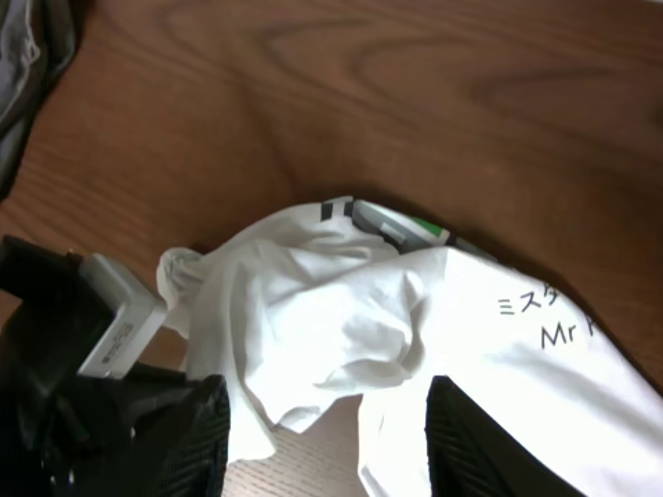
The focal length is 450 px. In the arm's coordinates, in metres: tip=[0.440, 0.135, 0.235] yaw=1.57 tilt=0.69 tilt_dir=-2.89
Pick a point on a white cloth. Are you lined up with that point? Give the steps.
White cloth: pixel (315, 315)
Spot straight below the gripper: (389, 374)
Gap right in the image ≈ -0.041 m
Gap up in the image ≈ 0.034 m
Image right, in the arm's axes = (cos(yaw), sin(yaw)) = (cos(1.57), sin(1.57)) = (0.001, 1.000)
Image up, in the arm's axes = (-sin(yaw), cos(yaw)) = (-1.000, 0.001)
Move = gap right × image right + gap up × image up = -0.041 × (0.001, 1.000) + 0.034 × (-1.000, 0.001) = (-0.034, -0.041) m
Goal = tip + move = (0.440, 0.135) + (-0.034, -0.041) = (0.406, 0.094) m
Length of the move = √((-0.034)² + (-0.041)²) = 0.053 m
Lined up (within 0.02 m)? 0.053 ≥ 0.02, so no
